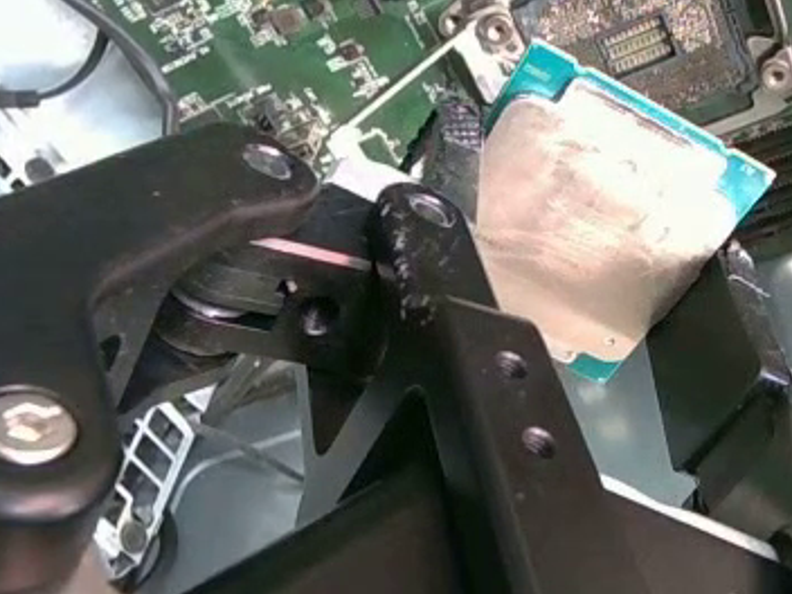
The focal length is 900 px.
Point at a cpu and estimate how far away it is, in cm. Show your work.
Location: (583, 214)
Endpoints: (479, 159), (691, 279)
Span in the image = sqrt((691 - 479)**2 + (279 - 159)**2) = 244 px
Real span ~ 4.0 cm
Depth = focal length * real span / span in the image = 900 * 4.0 / 244 = 14.8 cm
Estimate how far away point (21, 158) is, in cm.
29.6
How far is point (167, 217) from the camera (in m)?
0.087
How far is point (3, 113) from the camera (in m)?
0.290
